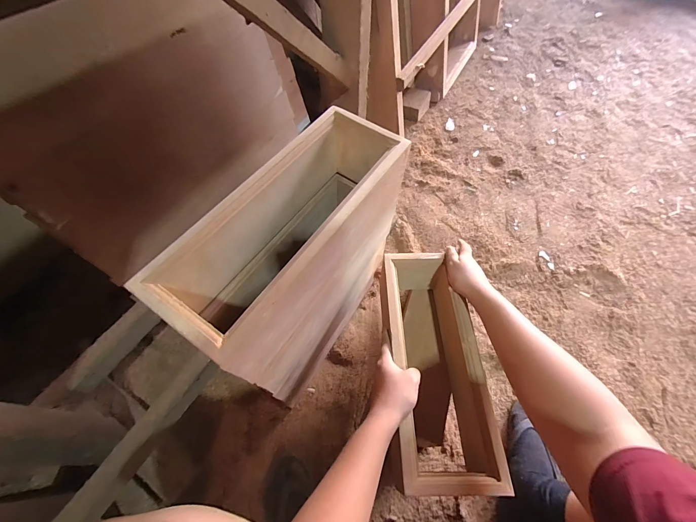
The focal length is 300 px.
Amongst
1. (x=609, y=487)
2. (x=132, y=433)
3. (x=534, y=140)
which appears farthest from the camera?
(x=534, y=140)

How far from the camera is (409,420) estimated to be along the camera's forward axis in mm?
447

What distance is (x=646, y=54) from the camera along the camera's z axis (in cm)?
154.3

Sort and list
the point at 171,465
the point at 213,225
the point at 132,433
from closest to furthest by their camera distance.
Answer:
1. the point at 213,225
2. the point at 132,433
3. the point at 171,465

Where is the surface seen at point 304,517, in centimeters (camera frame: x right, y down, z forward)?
(-4.7, 27.8, 32.3)

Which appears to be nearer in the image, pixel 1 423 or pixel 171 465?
pixel 1 423

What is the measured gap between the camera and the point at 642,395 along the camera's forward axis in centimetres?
71.6

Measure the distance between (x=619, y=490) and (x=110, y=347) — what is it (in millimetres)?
765

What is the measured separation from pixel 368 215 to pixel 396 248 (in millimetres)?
493

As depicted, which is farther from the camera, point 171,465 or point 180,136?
point 180,136

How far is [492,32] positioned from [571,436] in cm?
190.1

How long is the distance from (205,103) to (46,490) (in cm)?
84.6

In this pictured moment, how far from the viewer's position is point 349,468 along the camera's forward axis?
0.366m

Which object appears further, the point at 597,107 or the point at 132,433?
the point at 597,107

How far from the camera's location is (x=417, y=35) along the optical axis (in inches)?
43.93

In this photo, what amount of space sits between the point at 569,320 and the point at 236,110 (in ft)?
3.565

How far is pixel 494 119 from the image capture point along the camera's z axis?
4.167 ft

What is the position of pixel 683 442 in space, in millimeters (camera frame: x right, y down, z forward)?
(735, 399, 656)

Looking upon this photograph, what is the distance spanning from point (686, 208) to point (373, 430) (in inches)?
53.11

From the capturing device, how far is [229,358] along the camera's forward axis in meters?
0.298

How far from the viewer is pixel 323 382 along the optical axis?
0.750m

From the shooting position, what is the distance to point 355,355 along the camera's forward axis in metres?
0.769

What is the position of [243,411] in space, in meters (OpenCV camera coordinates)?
(-0.243, 0.352, 0.697)
